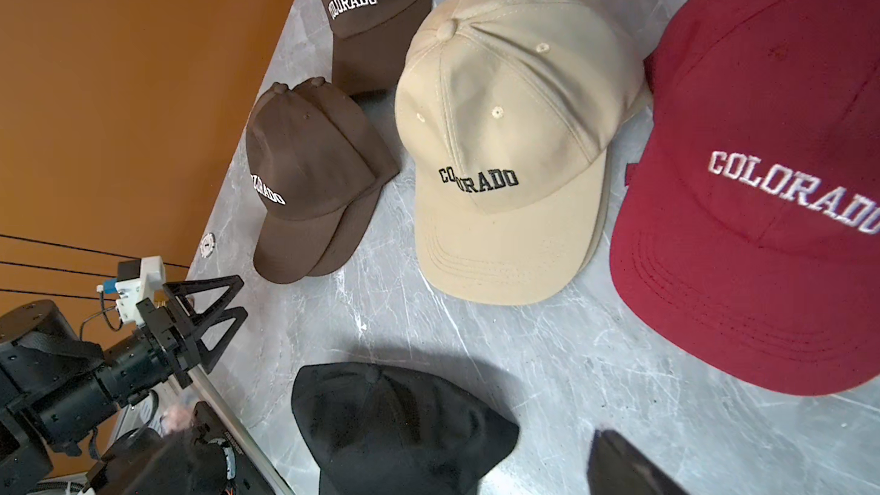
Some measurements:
- What displacement of the plain black fabric baseball cap at <403, 438>, in camera-frame left/right, up/down and forward/back, would make it coincide with the beige cap at <520, 88>?
- right: 8.5 centimeters, up: 25.3 centimeters, back: 2.5 centimeters
- The plain black fabric baseball cap at <403, 438> is where the red cap at <799, 237> has to end up. Which way does it move, left or right?
- left
- Up or down in the image: which way must the red cap at <799, 237> move to reach the beige cap at <520, 88>?
- up
